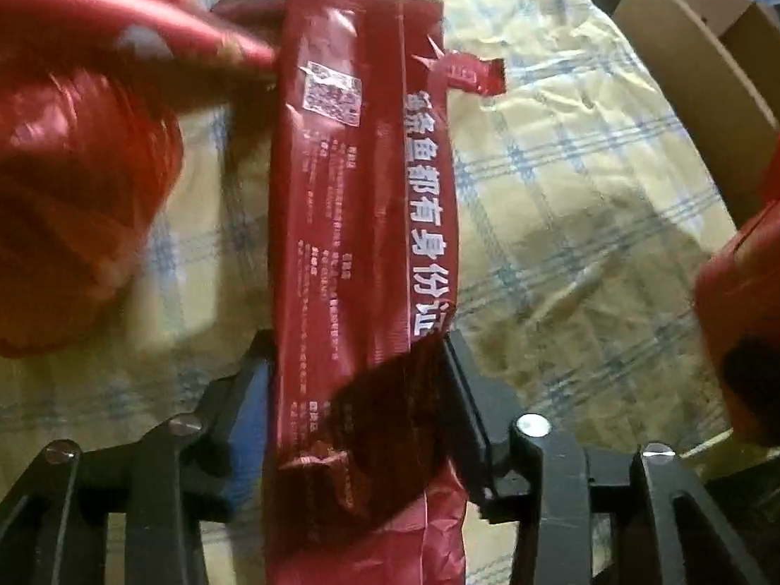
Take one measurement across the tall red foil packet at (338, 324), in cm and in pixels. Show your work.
True size ≈ 4.7 cm
Edge pixels: (274, 325), (447, 323)
Apparent size = sqrt((447 - 274)^2 + (325 - 323)^2) = 173 px
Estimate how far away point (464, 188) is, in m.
0.164
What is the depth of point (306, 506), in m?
0.094
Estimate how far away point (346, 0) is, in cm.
14.7
